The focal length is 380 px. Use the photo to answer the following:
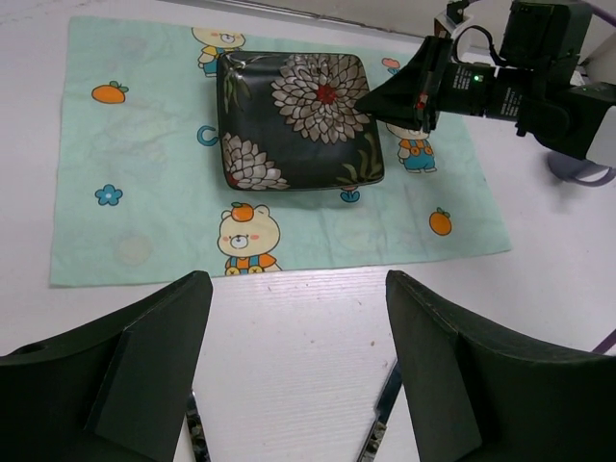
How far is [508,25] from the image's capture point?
1.253 ft

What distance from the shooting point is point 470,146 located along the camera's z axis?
1.922ft

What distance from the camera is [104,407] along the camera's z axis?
73 millimetres

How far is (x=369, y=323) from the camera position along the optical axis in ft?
1.41

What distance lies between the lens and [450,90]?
0.43 meters

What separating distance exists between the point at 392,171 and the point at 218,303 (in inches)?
11.51

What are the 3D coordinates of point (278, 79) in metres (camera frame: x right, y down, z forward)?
(-0.039, -0.192, 0.459)

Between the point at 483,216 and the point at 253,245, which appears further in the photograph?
the point at 483,216

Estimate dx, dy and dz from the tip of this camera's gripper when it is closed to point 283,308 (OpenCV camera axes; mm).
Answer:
(-24, 62, 258)

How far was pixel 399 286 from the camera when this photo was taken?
0.12 metres

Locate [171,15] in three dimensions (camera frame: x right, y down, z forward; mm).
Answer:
(-193, -307, 519)

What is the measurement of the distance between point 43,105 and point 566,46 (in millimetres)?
549

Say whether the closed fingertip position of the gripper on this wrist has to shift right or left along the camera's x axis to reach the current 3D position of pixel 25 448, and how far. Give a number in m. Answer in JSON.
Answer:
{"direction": "left", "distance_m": 0.038}

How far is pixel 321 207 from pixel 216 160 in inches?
5.51

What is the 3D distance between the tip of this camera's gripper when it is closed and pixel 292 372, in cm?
26.7

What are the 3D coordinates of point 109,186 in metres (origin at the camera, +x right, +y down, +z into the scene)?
(-0.217, -0.054, 0.404)

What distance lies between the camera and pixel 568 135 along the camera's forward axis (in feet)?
1.21

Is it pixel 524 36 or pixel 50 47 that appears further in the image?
pixel 50 47

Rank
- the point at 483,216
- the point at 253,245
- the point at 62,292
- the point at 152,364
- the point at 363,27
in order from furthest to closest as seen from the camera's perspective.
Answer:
1. the point at 363,27
2. the point at 483,216
3. the point at 253,245
4. the point at 62,292
5. the point at 152,364

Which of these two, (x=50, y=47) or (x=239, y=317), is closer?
(x=239, y=317)

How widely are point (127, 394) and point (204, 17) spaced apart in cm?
58.1

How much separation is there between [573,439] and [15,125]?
51.8 cm

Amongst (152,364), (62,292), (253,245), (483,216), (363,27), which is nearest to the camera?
(152,364)

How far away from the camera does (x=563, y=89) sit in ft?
1.22

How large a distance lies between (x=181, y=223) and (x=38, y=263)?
0.14m

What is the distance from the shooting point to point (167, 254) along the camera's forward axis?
0.39m

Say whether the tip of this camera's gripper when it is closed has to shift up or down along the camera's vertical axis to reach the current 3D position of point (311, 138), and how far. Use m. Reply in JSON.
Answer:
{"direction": "up", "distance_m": 0.135}
